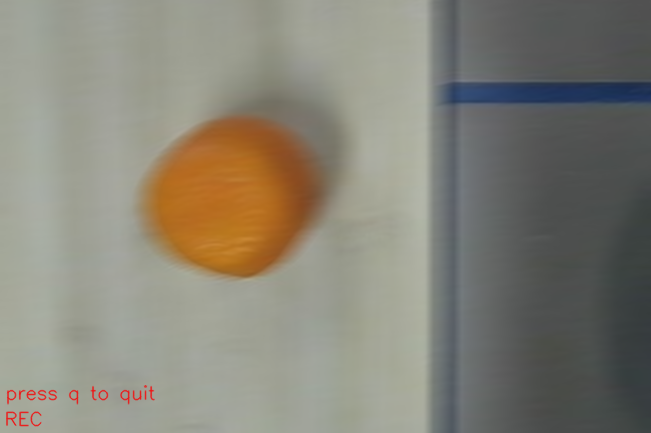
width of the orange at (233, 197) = 7.7 centimeters
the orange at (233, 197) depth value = 40.9 centimeters
